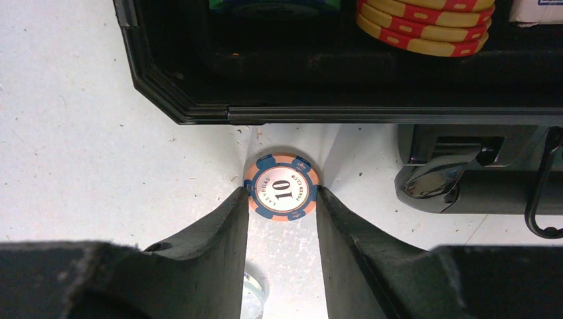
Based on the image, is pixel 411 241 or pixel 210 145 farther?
pixel 411 241

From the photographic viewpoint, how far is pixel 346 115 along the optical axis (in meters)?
0.079

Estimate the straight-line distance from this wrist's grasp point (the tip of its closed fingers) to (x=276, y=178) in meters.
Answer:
0.010

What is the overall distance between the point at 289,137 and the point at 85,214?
0.129m

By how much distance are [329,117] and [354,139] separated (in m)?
0.062

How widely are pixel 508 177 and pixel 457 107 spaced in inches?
2.68

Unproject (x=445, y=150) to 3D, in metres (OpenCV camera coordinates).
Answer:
(0.054, -0.003, 0.095)

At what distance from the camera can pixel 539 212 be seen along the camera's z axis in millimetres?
125

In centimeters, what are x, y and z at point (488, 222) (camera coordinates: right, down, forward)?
(11.2, 3.4, 15.5)

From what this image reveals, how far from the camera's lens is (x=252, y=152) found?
0.143 meters

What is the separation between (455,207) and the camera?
12.7 cm

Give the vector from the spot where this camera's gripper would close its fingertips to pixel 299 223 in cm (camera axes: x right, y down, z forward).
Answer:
(0.9, 1.8, 1.2)

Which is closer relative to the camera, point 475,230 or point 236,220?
point 236,220

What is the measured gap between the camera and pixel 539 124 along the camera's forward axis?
0.084 m

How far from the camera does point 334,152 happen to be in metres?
0.141

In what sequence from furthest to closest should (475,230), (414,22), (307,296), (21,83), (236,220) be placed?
(307,296)
(475,230)
(21,83)
(236,220)
(414,22)

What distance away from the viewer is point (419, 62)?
8.2 cm

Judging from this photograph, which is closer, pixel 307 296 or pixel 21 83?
pixel 21 83

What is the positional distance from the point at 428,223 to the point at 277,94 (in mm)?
123

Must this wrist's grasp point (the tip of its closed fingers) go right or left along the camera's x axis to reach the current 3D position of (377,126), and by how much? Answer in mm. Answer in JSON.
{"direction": "right", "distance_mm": 45}

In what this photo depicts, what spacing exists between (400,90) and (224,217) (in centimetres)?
6.9

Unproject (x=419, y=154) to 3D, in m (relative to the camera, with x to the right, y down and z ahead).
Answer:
(0.044, -0.002, 0.092)

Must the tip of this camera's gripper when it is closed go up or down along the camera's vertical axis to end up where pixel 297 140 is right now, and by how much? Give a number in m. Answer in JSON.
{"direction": "up", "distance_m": 0.027}

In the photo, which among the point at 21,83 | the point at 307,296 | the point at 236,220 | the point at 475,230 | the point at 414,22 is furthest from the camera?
the point at 307,296

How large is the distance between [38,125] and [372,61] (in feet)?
0.527

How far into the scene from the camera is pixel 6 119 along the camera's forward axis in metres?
0.141

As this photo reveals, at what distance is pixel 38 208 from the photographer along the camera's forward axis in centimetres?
16.5
